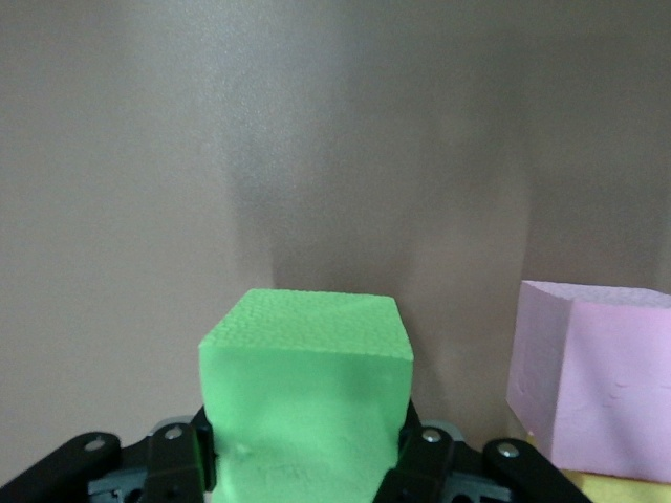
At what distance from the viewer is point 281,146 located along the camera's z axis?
196 mm

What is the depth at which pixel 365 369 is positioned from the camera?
0.367 feet

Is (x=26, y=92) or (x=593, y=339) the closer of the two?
(x=593, y=339)

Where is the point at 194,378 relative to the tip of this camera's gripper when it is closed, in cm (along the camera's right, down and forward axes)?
(-6.4, 0.1, 4.5)

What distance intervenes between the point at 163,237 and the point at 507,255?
17.1 centimetres

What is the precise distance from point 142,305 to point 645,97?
10.37 inches

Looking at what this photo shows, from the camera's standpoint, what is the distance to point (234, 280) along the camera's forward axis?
20.3cm

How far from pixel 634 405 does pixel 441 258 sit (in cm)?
9.4

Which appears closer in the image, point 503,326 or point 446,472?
point 446,472

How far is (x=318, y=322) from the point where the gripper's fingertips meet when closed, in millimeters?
51

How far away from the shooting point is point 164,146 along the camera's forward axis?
0.648ft

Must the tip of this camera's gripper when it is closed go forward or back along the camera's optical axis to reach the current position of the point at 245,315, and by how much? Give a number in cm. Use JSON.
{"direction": "back", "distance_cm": 2.9}

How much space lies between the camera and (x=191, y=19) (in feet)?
0.627

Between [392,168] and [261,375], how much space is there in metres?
0.121

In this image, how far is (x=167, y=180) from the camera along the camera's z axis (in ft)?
0.654

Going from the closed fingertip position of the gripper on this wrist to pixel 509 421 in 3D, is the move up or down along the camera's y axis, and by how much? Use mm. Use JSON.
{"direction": "down", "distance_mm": 23}

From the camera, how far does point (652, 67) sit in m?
0.187

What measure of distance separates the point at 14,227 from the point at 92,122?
6.8 cm

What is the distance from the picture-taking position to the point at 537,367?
0.171m

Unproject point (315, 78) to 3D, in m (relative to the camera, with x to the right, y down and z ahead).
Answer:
(-0.011, -0.084, 0.192)

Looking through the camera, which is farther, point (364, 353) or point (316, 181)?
point (316, 181)

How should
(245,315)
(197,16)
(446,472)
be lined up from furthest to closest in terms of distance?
(197,16) > (245,315) > (446,472)

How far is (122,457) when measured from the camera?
109 millimetres

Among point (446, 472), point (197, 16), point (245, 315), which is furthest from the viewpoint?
point (197, 16)

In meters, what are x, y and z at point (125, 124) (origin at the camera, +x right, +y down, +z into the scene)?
(-0.104, -0.064, 0.197)

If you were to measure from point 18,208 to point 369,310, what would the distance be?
0.186 meters

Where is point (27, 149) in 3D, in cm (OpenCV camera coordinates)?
(-15.4, -5.3, 20.0)
